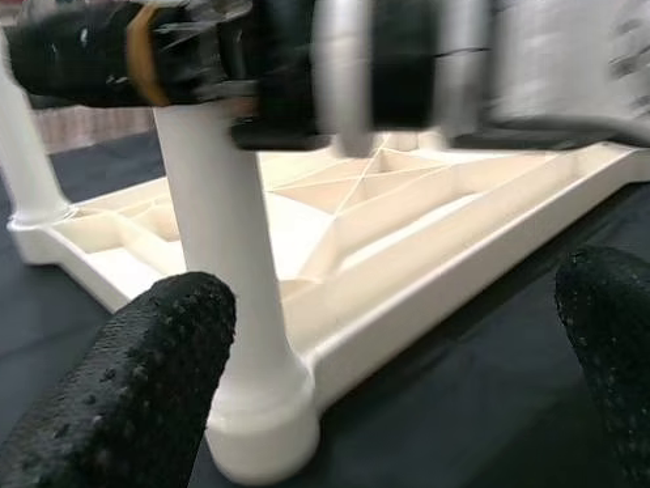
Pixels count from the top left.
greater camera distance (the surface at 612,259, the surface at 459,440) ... The surface at 459,440
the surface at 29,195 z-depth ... 47.7 cm
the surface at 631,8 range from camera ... 12.7 cm
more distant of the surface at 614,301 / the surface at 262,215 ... The surface at 262,215
